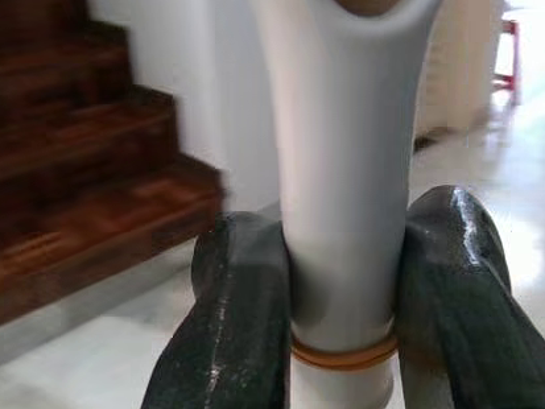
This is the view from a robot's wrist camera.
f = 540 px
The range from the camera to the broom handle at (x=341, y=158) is 7.5 centimetres.
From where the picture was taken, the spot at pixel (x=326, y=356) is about 9.4 centimetres away.
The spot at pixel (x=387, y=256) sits 8.3 centimetres from the camera.
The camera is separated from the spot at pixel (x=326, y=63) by 6.6 centimetres.
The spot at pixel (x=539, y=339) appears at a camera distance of 7.0 centimetres.
